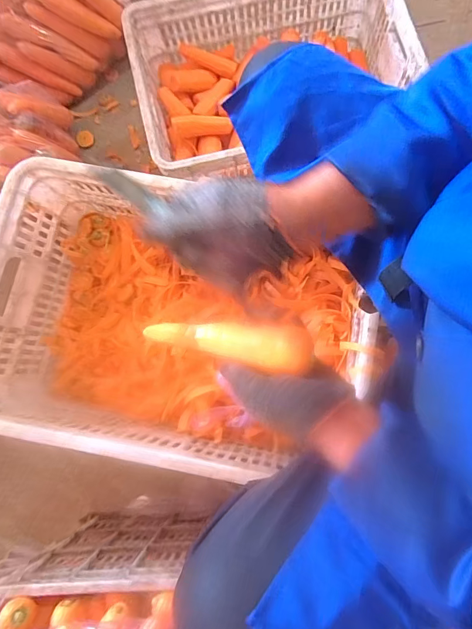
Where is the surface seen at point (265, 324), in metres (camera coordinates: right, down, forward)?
(0.061, 0.015, 0.685)

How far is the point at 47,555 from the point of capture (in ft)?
2.281

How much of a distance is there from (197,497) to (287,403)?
552mm

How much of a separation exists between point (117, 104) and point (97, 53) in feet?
0.384

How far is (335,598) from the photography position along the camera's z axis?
31.9 cm

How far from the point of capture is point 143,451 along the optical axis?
1.786 ft

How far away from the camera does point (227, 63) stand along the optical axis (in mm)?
805

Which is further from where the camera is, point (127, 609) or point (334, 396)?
point (127, 609)

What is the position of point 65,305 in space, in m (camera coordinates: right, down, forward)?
(-0.344, -0.023, 0.821)

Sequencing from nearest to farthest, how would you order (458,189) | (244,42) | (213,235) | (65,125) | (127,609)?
(458,189) → (213,235) → (127,609) → (244,42) → (65,125)

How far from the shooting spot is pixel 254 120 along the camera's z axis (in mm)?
400

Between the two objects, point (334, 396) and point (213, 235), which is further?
point (334, 396)

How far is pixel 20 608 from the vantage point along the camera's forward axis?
57.1 centimetres

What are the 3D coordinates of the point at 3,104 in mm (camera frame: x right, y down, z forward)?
(-481, -448, 826)

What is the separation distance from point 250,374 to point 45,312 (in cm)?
56.3

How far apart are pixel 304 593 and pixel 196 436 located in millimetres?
353

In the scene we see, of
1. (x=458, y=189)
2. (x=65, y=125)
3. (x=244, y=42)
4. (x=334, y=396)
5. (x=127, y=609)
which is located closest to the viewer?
(x=458, y=189)

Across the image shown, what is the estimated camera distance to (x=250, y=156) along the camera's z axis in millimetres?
413

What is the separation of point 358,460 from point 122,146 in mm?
973

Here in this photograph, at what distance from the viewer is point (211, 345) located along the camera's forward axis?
15.41 inches

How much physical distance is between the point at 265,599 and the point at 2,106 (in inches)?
38.65

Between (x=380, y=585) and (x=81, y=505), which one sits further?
(x=81, y=505)

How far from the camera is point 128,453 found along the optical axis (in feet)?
1.789
